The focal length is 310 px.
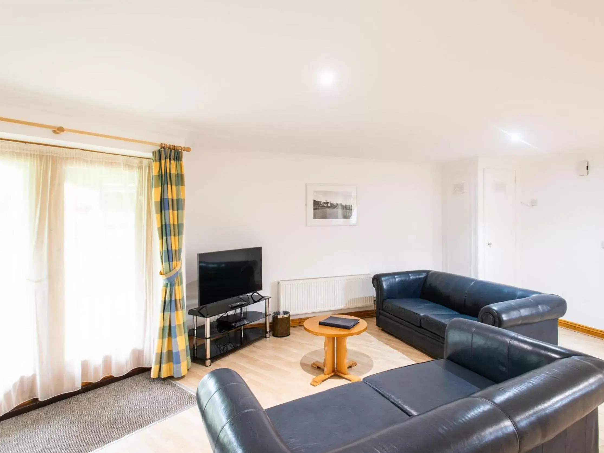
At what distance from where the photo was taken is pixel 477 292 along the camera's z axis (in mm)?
3546

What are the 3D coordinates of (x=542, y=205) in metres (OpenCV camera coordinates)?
(3.57, -0.30, 4.49)

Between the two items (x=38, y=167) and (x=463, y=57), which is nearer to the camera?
(x=463, y=57)

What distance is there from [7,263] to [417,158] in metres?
4.90

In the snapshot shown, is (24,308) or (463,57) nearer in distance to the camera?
(463,57)

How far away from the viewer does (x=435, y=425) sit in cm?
113

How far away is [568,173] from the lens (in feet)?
13.8

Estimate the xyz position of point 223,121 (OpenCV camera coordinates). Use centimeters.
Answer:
(-75, -100, 296)

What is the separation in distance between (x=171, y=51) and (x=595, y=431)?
3097mm

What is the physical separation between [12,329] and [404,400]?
2937mm

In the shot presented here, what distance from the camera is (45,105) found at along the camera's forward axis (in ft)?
7.90

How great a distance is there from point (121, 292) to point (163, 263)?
0.52m

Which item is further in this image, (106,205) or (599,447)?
(106,205)

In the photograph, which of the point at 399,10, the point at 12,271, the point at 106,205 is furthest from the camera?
the point at 106,205

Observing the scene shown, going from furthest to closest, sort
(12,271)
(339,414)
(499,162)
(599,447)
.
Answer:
(499,162), (12,271), (599,447), (339,414)

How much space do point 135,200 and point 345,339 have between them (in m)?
2.48

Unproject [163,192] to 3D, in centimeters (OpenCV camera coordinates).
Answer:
(-131, -32, 296)

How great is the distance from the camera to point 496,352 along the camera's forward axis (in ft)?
6.57

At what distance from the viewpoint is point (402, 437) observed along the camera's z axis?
3.56 ft

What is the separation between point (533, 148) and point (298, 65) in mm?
3725

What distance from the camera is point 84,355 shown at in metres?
2.84

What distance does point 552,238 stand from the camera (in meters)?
4.38

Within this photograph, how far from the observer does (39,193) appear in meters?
2.55
